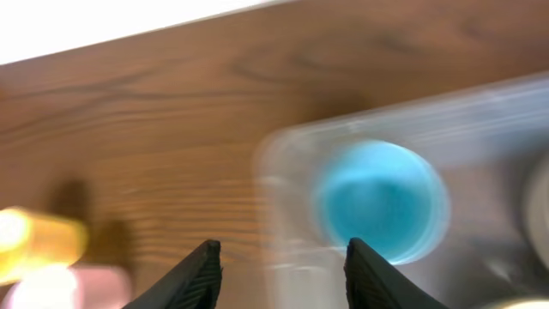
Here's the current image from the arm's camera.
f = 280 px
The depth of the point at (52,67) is 473 millimetres.
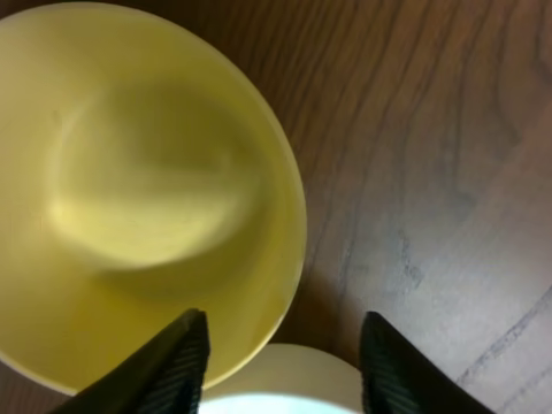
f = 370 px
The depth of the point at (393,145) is 140 millimetres.
